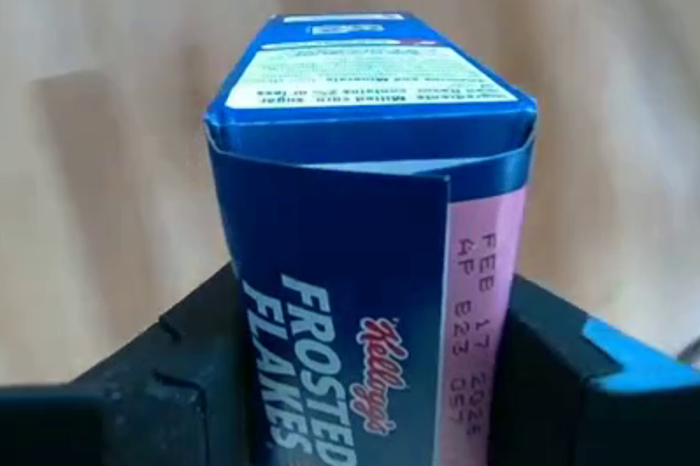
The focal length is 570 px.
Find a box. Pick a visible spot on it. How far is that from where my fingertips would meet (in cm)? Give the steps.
Where the fingertips would meet: at (362, 272), depth ~ 10.9 cm
Box: at (371, 132), depth ~ 6.2 cm
Forward = object depth - fingertip depth = 6.2 - 10.9 = -4.7 cm
Right of the fingertips ~ -0.4 cm
Down from the fingertips ~ -2.3 cm
Total distance = sqrt(forward**2 + right**2 + down**2) = sqrt((-4.7)**2 + (-0.4)**2 + (-2.3)**2) = 5.2 cm
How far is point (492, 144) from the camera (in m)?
0.063
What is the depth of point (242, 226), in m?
0.068
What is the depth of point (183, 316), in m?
0.075
